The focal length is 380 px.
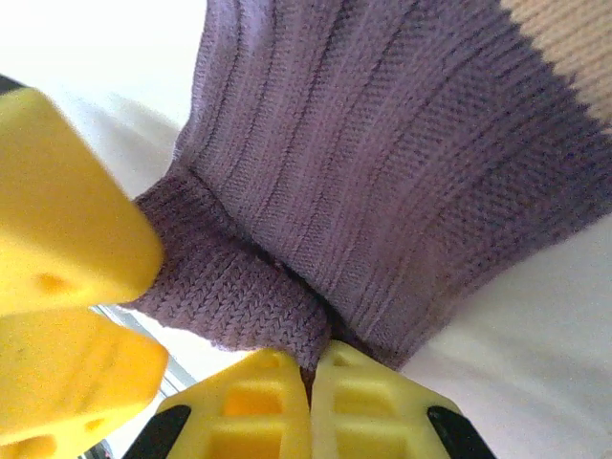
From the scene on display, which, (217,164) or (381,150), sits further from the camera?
(217,164)

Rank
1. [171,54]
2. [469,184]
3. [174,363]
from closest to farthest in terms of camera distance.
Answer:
[469,184], [171,54], [174,363]

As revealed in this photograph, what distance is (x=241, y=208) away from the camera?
94 mm

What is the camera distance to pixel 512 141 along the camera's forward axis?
56 mm

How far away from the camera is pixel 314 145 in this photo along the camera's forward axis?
0.079 metres

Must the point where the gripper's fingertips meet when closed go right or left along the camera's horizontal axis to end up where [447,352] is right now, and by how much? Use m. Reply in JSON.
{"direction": "right", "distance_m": 0.034}

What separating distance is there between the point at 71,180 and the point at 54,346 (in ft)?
0.172

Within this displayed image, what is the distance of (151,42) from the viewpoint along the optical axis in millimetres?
110

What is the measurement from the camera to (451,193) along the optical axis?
6.4 cm

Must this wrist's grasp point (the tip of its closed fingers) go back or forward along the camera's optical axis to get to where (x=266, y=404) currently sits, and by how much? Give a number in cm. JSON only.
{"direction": "back", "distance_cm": 2.1}

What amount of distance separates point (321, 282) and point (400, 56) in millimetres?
50

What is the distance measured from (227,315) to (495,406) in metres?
0.068

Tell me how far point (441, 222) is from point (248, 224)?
47 mm

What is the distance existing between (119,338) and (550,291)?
0.331ft

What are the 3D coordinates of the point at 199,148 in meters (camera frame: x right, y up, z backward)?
(-0.027, 0.021, -0.097)

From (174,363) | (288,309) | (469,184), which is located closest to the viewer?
(469,184)

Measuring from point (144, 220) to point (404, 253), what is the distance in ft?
0.172

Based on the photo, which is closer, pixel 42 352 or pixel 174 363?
pixel 42 352

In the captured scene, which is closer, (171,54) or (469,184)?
(469,184)

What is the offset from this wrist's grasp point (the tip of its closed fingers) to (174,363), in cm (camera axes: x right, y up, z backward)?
(-7.8, -4.6, -12.8)

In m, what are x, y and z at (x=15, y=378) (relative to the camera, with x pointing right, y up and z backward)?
(-0.065, -0.033, -0.084)

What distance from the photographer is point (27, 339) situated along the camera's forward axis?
0.090 m

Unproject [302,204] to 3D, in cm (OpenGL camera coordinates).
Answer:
(0.0, 0.6, -8.5)

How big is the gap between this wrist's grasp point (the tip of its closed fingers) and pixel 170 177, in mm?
61

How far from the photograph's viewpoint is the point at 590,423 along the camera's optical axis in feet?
0.250

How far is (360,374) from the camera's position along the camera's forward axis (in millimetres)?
75

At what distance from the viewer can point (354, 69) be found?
6.7cm
